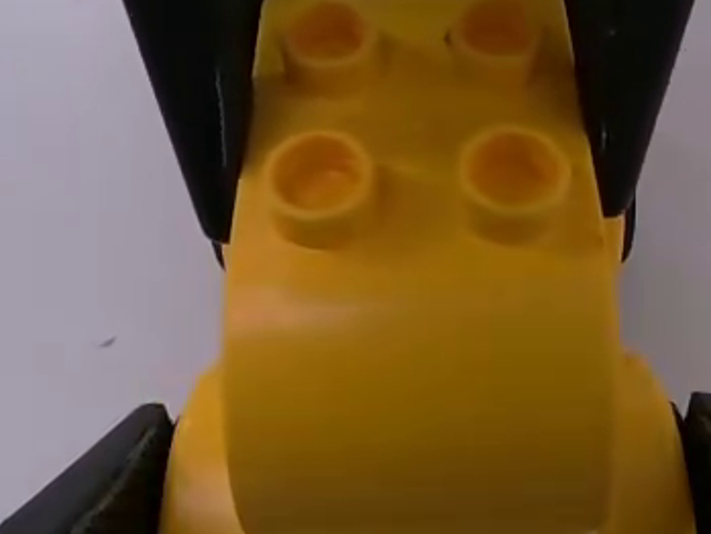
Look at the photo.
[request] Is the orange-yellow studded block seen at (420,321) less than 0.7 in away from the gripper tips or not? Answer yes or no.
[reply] no
